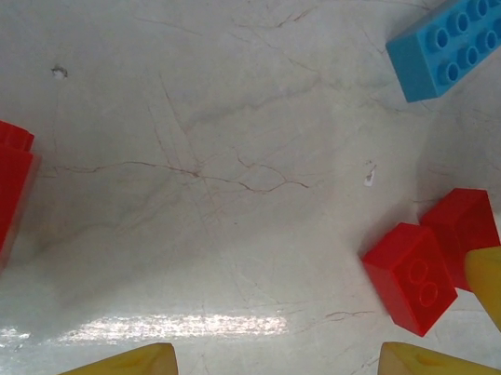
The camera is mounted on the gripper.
Give me the longest visible dimension of the red lego located at (406, 270). 5.1 centimetres.
Estimate how far from the lens the red lego located at (406, 270) is. 17.4 centimetres.
how wide would u say the red lego located at (406, 270) is 3.6 centimetres.
What distance separates the blue lego located at (450, 41) from the camera? 16.9 centimetres.
What's the length of the vector from the red lego located at (406, 270) to the blue lego located at (450, 41)? 10.9 centimetres.
